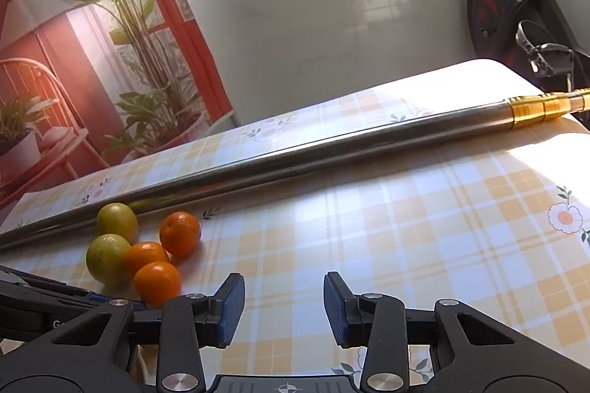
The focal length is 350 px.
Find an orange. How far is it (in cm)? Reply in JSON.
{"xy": [158, 279], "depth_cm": 24.8}
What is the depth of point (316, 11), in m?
1.203
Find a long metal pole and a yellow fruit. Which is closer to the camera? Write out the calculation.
Long metal pole: pixel (521, 111), depth ≈ 26.7 cm
Yellow fruit: pixel (116, 218), depth ≈ 32.3 cm
Compare the depths: 26.7 < 32.3
Closer to the camera: long metal pole
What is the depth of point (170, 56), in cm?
103.4
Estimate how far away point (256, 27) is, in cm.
124.5
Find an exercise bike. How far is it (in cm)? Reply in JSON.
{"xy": [554, 58], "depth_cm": 48.1}
